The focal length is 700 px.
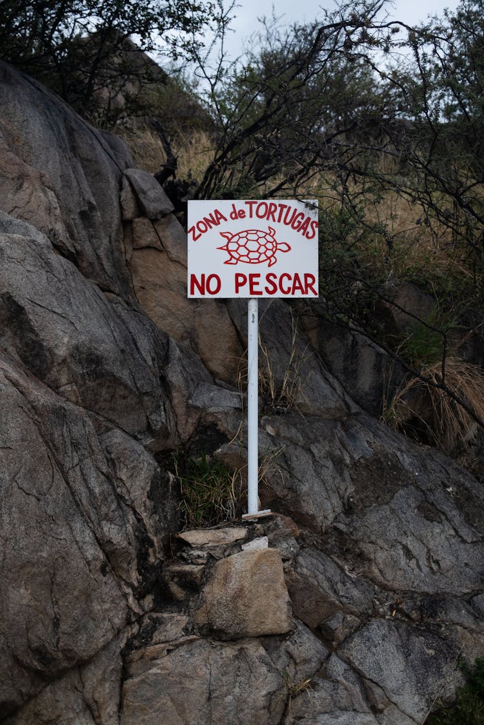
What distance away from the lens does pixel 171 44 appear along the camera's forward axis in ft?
22.8

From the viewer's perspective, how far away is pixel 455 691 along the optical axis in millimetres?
4273

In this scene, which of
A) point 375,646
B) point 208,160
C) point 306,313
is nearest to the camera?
point 375,646

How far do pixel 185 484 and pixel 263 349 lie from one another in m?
1.44

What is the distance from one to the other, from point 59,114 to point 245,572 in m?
3.97

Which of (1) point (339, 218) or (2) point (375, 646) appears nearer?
(2) point (375, 646)

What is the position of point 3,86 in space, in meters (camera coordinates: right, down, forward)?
(-1.84, -2.13, 5.40)

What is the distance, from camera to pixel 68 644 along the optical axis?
3.55 metres

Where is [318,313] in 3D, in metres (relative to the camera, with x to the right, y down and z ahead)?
(0.67, -0.43, 6.15)

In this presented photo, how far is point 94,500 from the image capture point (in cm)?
397

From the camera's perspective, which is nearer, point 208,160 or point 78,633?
point 78,633

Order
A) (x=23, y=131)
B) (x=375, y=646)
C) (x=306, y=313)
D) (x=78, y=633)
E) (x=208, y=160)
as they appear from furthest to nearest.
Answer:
(x=208, y=160)
(x=306, y=313)
(x=23, y=131)
(x=375, y=646)
(x=78, y=633)

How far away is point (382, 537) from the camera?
502cm

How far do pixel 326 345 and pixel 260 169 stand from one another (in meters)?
1.84

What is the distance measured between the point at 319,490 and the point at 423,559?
88cm

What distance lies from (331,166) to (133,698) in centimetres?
415

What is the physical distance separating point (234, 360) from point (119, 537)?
217cm

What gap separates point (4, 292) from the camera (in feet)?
13.7

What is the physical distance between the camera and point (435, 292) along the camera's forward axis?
6914 mm

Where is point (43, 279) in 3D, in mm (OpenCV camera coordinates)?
(-1250, -524, 4406)

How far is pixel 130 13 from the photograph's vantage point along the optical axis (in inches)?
264

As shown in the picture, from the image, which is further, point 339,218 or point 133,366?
point 339,218

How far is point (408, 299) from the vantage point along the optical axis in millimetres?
6812
